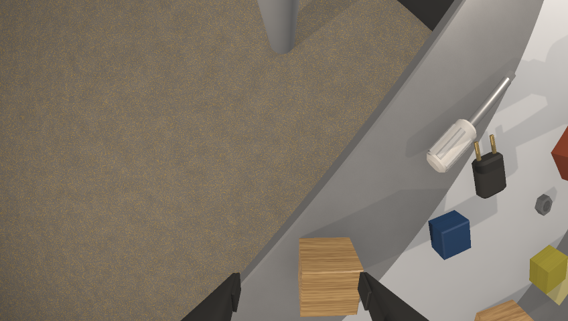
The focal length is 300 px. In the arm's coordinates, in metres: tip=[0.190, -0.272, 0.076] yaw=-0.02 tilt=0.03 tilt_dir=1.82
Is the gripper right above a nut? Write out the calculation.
Nut: pixel (543, 207)
Spot straight below the gripper: (296, 227)
Gap right in the picture ≈ 0.275 m
Gap up in the picture ≈ 0.006 m
Picture right, in the arm's axes = (cos(yaw), sin(yaw)) = (cos(-0.02), sin(-0.02)) = (1.000, -0.020)
Picture up, in the arm's axes = (-sin(yaw), cos(yaw)) = (0.020, 1.000)
Move = gap right · picture right + gap up · picture up = 0.275 · (1.000, -0.020) + 0.006 · (0.020, 1.000) = (0.275, 0.000) m
New position = tip + move = (0.190, -0.272) + (0.275, 0.000) = (0.465, -0.272) m
Length of the move = √(0.275² + 0.000²) = 0.275 m
Lined up (within 0.02 m)? 0.275 ≥ 0.02, so no
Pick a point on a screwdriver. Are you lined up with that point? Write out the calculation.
Screwdriver: pixel (463, 131)
Spot straight below the gripper: (296, 227)
Gap right in the picture ≈ 0.129 m
Gap up in the picture ≈ 0.086 m
Picture right, in the arm's axes = (cos(yaw), sin(yaw)) = (cos(-0.02), sin(-0.02)) = (1.000, -0.020)
Picture up, in the arm's axes = (-sin(yaw), cos(yaw)) = (0.020, 1.000)
Move = gap right · picture right + gap up · picture up = 0.129 · (1.000, -0.020) + 0.086 · (0.020, 1.000) = (0.131, 0.083) m
New position = tip + move = (0.190, -0.272) + (0.131, 0.083) = (0.321, -0.189) m
Length of the move = √(0.131² + 0.083²) = 0.155 m
Lined up (within 0.02 m)? 0.155 ≥ 0.02, so no
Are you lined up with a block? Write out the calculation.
Block: pixel (328, 277)
Spot straight below the gripper: (296, 227)
Gap right in the picture ≈ 0.020 m
Gap up in the picture ≈ -0.014 m
Picture right, in the arm's axes = (cos(yaw), sin(yaw)) = (cos(-0.02), sin(-0.02)) = (1.000, -0.020)
Picture up, in the arm's axes = (-sin(yaw), cos(yaw)) = (0.020, 1.000)
Move = gap right · picture right + gap up · picture up = 0.020 · (1.000, -0.020) + (-0.014) · (0.020, 1.000) = (0.020, -0.014) m
New position = tip + move = (0.190, -0.272) + (0.020, -0.014) = (0.210, -0.286) m
Length of the move = √(0.020² + (-0.014)²) = 0.024 m
Lined up (within 0.02 m)? 0.024 ≥ 0.02, so no
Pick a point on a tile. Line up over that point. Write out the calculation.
Tile: pixel (560, 291)
Spot straight below the gripper: (296, 227)
Gap right in the picture ≈ 0.378 m
Gap up in the picture ≈ -0.125 m
Picture right, in the arm's axes = (cos(yaw), sin(yaw)) = (cos(-0.02), sin(-0.02)) = (1.000, -0.020)
Picture up, in the arm's axes = (-sin(yaw), cos(yaw)) = (0.020, 1.000)
Move = gap right · picture right + gap up · picture up = 0.378 · (1.000, -0.020) + (-0.125) · (0.020, 1.000) = (0.376, -0.133) m
New position = tip + move = (0.190, -0.272) + (0.376, -0.133) = (0.566, -0.405) m
Length of the move = √(0.376² + (-0.133)²) = 0.399 m
Lined up before moving (within 0.02 m)? 0.399 ≥ 0.02, so no
